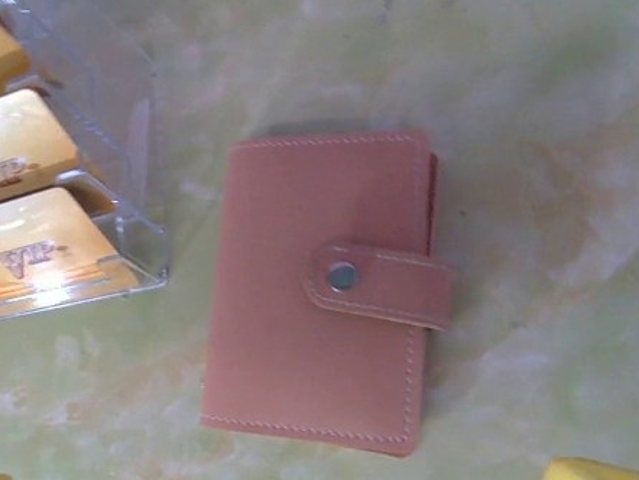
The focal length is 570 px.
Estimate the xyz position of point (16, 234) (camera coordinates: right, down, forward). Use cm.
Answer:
(-11.5, -0.2, 20.4)

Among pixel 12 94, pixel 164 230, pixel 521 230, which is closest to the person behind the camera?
pixel 12 94

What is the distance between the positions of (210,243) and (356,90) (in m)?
0.082

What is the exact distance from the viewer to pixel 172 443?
0.208 m

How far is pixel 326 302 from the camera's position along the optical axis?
181 mm

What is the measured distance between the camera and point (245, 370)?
0.619 ft

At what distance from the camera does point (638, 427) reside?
17.1 centimetres

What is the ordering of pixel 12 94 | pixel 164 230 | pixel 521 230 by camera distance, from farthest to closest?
pixel 164 230 → pixel 521 230 → pixel 12 94

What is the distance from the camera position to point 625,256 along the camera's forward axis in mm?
184

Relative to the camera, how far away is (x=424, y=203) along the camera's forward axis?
187 mm

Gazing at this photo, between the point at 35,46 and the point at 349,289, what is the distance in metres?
0.132

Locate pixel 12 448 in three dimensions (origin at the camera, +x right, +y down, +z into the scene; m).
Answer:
(-0.133, 0.090, 0.226)

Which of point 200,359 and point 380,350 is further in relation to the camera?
point 200,359

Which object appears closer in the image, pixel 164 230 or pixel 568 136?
pixel 568 136

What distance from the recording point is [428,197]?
0.624 ft

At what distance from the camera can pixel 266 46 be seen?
23.8cm

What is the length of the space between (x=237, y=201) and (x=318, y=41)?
3.02 inches

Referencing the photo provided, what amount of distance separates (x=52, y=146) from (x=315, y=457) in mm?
141

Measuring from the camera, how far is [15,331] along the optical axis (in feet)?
0.787

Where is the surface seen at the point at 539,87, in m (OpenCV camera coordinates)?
(0.075, -0.052, 0.203)

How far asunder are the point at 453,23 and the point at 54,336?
0.205 m

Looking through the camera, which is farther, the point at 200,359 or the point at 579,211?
the point at 200,359

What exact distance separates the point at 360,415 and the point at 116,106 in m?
0.147
